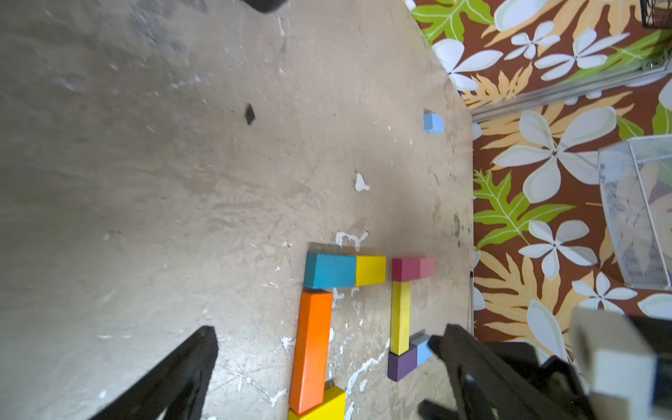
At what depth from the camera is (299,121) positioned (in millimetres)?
225

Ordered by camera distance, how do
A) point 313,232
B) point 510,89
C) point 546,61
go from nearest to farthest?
point 313,232 → point 546,61 → point 510,89

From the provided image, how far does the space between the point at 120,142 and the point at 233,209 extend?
72mm

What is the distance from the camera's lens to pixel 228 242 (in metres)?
0.171

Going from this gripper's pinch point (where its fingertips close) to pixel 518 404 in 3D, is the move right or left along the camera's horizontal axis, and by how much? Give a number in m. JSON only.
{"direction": "right", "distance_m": 0.048}

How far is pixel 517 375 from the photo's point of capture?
2.72 inches

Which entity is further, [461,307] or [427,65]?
[461,307]

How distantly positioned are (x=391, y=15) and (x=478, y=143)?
56.9 centimetres

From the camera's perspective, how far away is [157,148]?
0.468ft

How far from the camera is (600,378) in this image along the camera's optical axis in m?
0.117

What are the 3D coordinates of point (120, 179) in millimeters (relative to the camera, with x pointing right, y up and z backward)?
(-118, 14, -130)

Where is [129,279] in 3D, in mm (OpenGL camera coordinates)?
(-114, -38, -131)

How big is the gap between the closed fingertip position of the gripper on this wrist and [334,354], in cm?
17.8

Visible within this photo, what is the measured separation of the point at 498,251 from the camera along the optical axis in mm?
691

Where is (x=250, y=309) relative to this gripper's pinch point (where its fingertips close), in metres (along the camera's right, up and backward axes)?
(-0.064, -0.024, -0.087)

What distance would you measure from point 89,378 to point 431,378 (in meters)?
0.475

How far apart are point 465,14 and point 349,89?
0.385 m

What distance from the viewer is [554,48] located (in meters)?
0.530

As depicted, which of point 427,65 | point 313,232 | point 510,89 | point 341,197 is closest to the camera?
point 313,232

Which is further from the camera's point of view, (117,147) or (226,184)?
(226,184)

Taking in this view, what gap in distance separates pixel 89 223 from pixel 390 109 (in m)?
0.345

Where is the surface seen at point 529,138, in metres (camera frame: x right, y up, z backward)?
(0.571, 0.187, -0.686)

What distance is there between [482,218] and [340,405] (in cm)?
69.8

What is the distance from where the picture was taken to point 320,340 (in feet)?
0.699

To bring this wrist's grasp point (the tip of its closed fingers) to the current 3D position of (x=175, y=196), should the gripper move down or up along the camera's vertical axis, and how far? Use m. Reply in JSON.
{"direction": "up", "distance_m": 0.057}

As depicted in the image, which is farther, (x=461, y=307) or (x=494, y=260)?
(x=494, y=260)

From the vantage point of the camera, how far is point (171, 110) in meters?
0.149
